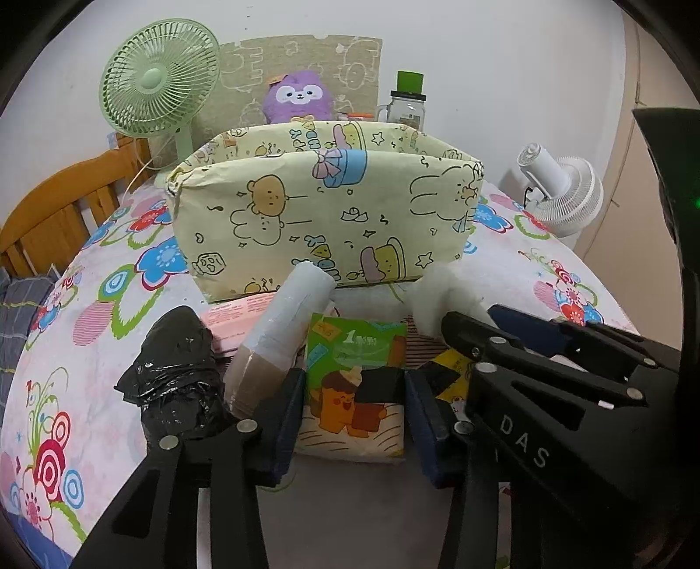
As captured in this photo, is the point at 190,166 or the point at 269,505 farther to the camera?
the point at 190,166

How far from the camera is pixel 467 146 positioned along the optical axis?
61.6 cm

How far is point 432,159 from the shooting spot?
0.13 m

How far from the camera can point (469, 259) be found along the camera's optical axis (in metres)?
0.23

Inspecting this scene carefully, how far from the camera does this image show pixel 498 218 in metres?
0.31

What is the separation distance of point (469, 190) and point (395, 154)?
0.182 ft

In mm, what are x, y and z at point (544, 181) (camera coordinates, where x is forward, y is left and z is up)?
(541, -524, 340)

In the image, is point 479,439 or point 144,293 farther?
point 144,293

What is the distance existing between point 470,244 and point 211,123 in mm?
598

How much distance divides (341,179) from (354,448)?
0.418ft

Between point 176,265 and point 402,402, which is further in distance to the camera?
point 176,265

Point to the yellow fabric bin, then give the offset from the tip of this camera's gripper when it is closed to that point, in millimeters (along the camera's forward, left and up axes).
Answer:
[324,219], offset (16, 16, 84)

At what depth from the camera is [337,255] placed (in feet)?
0.55

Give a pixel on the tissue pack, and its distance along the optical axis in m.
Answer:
(355, 350), 0.122 m

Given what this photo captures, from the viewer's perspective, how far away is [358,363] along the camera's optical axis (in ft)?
0.39

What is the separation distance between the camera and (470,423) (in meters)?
0.07

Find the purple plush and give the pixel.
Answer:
[298, 99]

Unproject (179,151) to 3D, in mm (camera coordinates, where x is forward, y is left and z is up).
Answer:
(375, 334, 297)

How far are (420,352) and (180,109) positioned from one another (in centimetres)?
47.1

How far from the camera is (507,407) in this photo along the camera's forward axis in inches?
2.25
